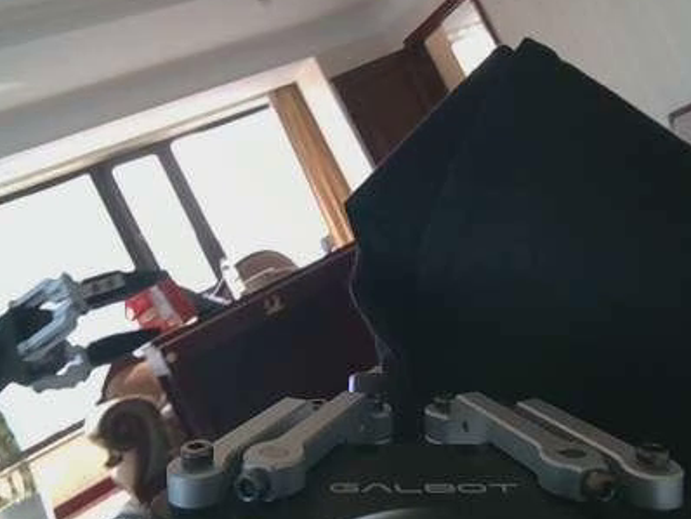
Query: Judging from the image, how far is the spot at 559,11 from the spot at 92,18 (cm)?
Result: around 274.0 centimetres
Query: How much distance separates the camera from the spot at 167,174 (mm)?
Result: around 5307 millimetres
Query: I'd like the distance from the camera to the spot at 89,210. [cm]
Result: around 503.7 centimetres
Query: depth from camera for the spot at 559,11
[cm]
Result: around 412.6 centimetres
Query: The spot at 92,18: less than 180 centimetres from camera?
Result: no
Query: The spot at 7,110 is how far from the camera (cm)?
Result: around 401.7 centimetres
